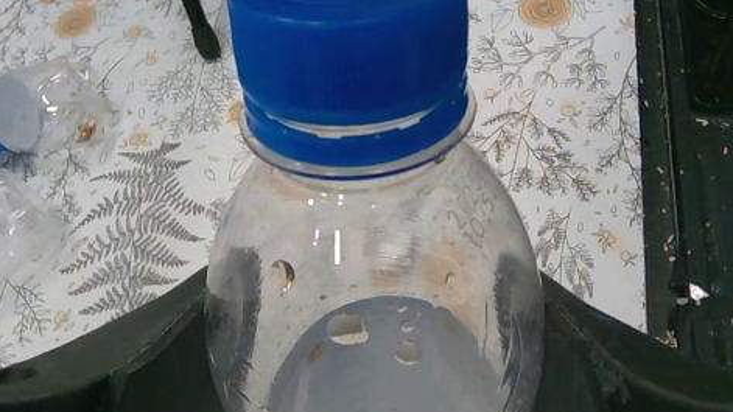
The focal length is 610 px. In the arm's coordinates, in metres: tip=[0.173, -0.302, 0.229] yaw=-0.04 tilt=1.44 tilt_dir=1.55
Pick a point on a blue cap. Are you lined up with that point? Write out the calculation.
Blue cap: at (350, 27)
Going straight down, the gripper lands at: (378, 266)
Offset right in the image ≈ 0.013 m (measured parallel to the ground, though from here the point appears left of the landing spot)
Offset up in the image ≈ -0.016 m (measured parallel to the ground, though from here the point appears above the landing spot)
Image right, in the arm's axes = (cos(yaw), sin(yaw)) = (cos(-0.04), sin(-0.04)) = (0.999, -0.040)
Image up, in the arm's axes = (-sin(yaw), cos(yaw)) = (0.040, 0.999)
Move = offset right × image right + offset up × image up = 0.013 × (0.999, -0.040) + (-0.016) × (0.040, 0.999) = (0.012, -0.017) m
New position = tip + move = (0.173, -0.302) + (0.012, -0.017) = (0.185, -0.319) m
Distance to move = √(0.012² + (-0.017)²) = 0.021 m
Lined up (within 0.02 m)? 0.021 ≥ 0.02, so no
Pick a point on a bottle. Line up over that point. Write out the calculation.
Bottle: at (45, 108)
Going straight down, the gripper lands at: (378, 266)
Offset right in the image ≈ -0.282 m
Offset up in the image ≈ 0.226 m
Image right, in the arm's axes = (cos(yaw), sin(yaw)) = (cos(-0.04), sin(-0.04)) = (0.999, -0.040)
Image up, in the arm's axes = (-sin(yaw), cos(yaw)) = (0.040, 0.999)
Move = offset right × image right + offset up × image up = -0.282 × (0.999, -0.040) + 0.226 × (0.040, 0.999) = (-0.273, 0.237) m
New position = tip + move = (0.173, -0.302) + (-0.273, 0.237) = (-0.100, -0.065) m
Distance to move = √((-0.273)² + 0.237²) = 0.362 m
Lined up before moving (within 0.02 m)? 0.362 ≥ 0.02, so no
